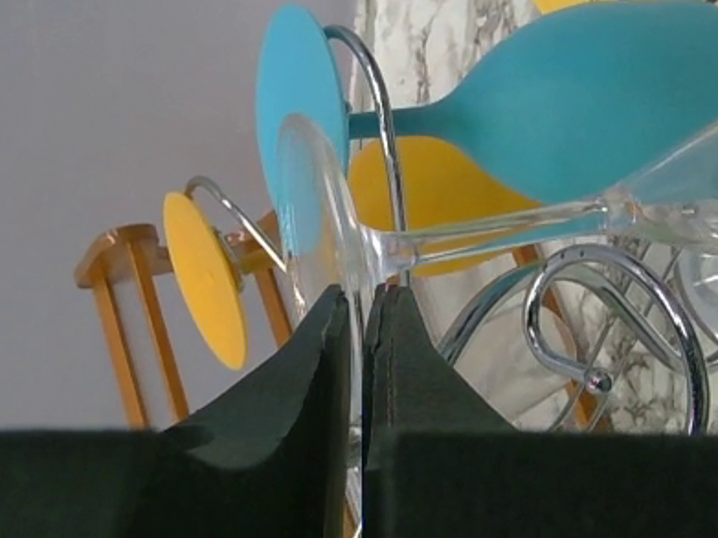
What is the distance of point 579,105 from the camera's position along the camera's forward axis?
0.769 ft

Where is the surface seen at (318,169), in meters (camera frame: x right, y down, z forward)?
(-0.009, -0.024, 0.170)

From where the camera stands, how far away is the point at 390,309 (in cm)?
12.6

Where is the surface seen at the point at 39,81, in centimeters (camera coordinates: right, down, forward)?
(-25.4, -15.0, 57.7)

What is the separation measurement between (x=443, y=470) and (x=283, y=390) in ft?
0.197

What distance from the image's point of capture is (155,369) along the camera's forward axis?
539 mm

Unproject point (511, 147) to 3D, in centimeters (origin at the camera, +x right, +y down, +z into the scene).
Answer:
(5.2, -4.1, 24.1)

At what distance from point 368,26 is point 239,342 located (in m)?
0.497

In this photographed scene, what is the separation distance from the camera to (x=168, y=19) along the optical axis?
2.032ft

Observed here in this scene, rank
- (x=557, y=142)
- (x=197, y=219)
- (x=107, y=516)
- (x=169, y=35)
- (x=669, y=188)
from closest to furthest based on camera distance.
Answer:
1. (x=107, y=516)
2. (x=669, y=188)
3. (x=557, y=142)
4. (x=197, y=219)
5. (x=169, y=35)

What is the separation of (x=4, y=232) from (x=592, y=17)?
514mm

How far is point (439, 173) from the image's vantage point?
0.321m

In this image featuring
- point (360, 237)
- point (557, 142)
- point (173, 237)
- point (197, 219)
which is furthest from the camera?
point (173, 237)

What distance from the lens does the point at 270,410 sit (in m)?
0.085

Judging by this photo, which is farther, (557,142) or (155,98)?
(155,98)

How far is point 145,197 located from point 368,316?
1.889 feet

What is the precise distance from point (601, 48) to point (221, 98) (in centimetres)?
49.2

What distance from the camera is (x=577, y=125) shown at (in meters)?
0.236

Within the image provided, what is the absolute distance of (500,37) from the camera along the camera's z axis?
56.9cm

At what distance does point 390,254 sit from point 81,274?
1.418 ft

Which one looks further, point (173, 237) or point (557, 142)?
point (173, 237)

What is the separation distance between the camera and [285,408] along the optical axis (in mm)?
86

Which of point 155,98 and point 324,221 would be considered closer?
point 324,221
